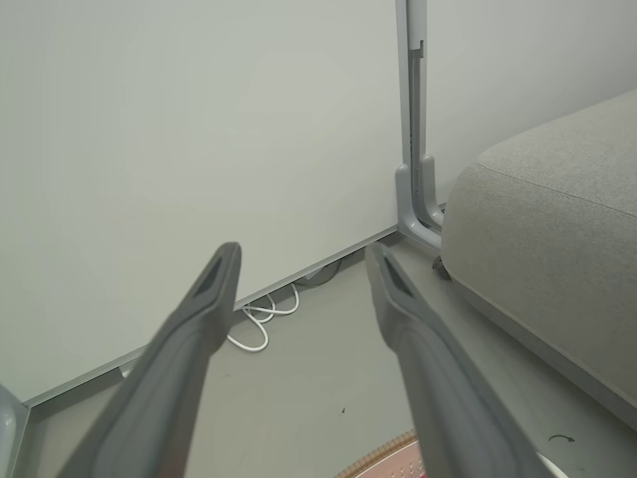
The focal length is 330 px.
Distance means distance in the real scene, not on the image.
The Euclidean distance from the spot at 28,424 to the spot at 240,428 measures 48 centimetres.
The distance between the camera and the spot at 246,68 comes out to 54 centimetres.
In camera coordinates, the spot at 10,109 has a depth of 42 centimetres.
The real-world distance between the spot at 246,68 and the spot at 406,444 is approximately 60 centimetres.
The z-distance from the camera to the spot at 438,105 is 77 centimetres.
